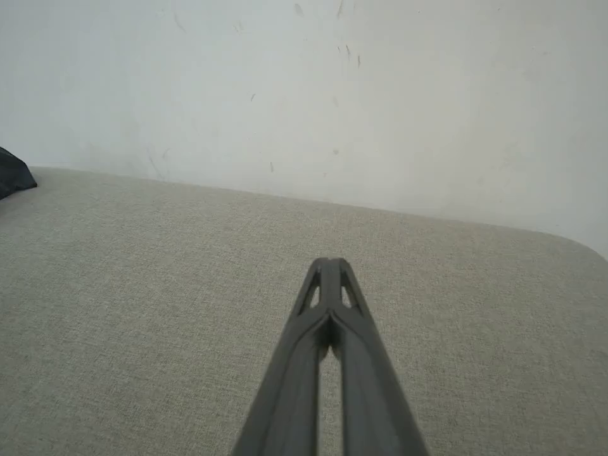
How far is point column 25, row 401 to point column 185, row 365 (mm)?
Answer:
108 millimeters
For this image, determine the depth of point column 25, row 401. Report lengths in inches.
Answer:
8.8 inches
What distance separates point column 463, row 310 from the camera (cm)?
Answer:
28.4 centimeters
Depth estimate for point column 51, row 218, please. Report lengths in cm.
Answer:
40.6 centimeters
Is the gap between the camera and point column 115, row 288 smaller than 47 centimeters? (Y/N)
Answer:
Y
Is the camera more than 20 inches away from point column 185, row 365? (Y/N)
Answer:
N
